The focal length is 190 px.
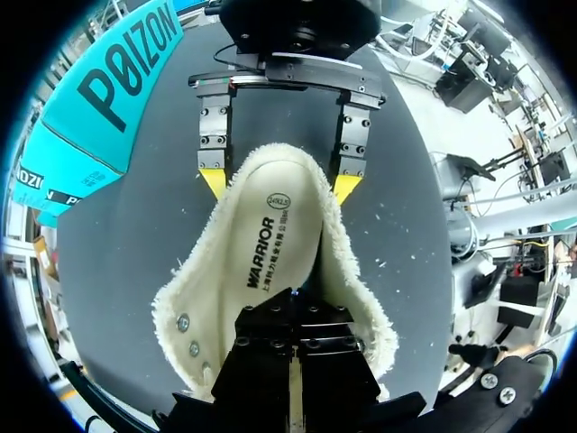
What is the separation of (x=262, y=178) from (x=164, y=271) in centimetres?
12.8

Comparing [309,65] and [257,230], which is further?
[257,230]

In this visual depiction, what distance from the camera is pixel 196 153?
166mm

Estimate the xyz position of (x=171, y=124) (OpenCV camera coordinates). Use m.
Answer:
(-0.145, -0.116, 0.170)

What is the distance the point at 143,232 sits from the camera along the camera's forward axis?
150 mm

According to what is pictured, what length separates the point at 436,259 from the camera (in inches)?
6.71

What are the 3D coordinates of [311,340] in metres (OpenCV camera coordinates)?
(0.007, 0.047, 0.065)

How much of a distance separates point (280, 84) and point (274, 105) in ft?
0.297

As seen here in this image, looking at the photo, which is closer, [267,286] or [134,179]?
[267,286]

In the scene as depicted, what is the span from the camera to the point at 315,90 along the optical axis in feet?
0.627

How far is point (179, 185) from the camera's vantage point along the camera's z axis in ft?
0.525

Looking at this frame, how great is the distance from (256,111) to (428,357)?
1.197ft

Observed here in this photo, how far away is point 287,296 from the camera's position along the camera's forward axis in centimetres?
9.5

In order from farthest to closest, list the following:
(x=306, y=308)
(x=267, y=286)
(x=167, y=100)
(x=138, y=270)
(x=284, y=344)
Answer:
1. (x=167, y=100)
2. (x=138, y=270)
3. (x=267, y=286)
4. (x=306, y=308)
5. (x=284, y=344)

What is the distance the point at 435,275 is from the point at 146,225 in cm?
31.8

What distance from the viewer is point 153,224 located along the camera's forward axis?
6.00 inches

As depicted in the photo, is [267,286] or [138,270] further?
[138,270]

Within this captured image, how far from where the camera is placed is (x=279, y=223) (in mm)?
131

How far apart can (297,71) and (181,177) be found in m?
0.142

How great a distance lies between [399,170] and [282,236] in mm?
151

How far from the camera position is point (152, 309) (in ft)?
0.454

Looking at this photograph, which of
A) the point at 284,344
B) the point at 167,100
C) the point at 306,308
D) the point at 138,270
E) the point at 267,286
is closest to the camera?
the point at 284,344

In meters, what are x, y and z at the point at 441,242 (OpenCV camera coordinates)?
(0.173, 0.024, 0.174)
